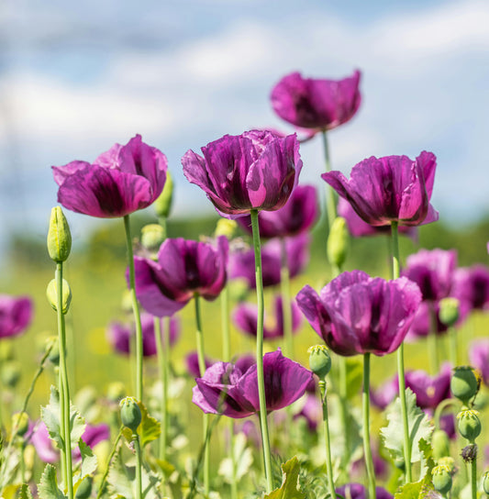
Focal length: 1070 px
Measure the width of the green seed pod seen at column 59, row 236 from the image. Roughly 1.5 centimeters.
Measure the width of the serrated leaf seen at column 413, row 424 from the image. Roughly 3.8 centimeters.
Measure the width of the purple poppy flower seen at column 361, row 312 from the image. Roughly 7.7 centimeters.
Depth estimate for the green seed pod seen at column 59, row 236, please. Roughly 71.4 centimeters.
How far away does the green stem seen at column 259, row 349 sit from the point where this was shot? Roughly 68.4 centimeters.
how long is the green seed pod seen at column 59, row 236 actually, not in the image Roughly 3.6 centimeters.
